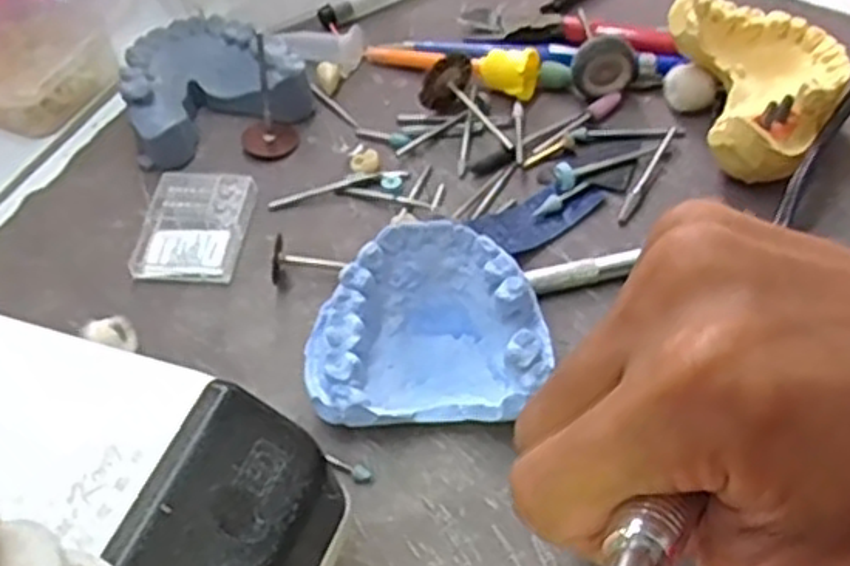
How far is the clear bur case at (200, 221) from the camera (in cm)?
31.3
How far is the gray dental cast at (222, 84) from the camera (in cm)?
34.3
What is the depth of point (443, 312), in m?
0.25
